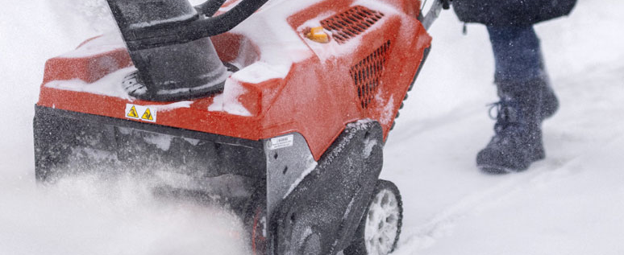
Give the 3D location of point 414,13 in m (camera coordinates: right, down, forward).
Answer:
(0.30, -0.33, 2.61)

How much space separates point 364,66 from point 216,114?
1.74 feet

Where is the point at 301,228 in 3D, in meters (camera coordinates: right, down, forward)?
(-0.02, 0.23, 2.00)

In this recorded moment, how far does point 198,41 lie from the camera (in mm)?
2010

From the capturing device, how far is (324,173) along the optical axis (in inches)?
79.9

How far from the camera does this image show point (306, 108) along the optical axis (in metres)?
1.99

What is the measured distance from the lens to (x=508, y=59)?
322 centimetres

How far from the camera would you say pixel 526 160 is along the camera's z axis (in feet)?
10.7

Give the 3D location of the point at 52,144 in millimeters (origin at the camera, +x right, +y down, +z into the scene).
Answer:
(-651, 44, 2187)

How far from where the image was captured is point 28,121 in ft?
9.74

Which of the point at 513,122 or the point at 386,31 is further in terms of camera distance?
the point at 513,122

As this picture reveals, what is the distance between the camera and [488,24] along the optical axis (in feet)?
10.5

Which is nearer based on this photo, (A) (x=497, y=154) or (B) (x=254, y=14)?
(B) (x=254, y=14)

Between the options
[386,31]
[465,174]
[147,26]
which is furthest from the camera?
[465,174]

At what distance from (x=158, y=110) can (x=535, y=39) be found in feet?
5.68

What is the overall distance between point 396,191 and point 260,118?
0.70 m

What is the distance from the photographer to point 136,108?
1.98 meters

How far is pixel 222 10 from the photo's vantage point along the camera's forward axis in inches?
95.2

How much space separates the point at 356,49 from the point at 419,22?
36 cm

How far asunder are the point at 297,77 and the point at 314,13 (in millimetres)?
393

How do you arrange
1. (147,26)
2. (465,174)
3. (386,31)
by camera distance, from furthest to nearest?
(465,174), (386,31), (147,26)

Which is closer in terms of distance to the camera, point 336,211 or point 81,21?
point 336,211

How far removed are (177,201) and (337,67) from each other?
0.49 meters
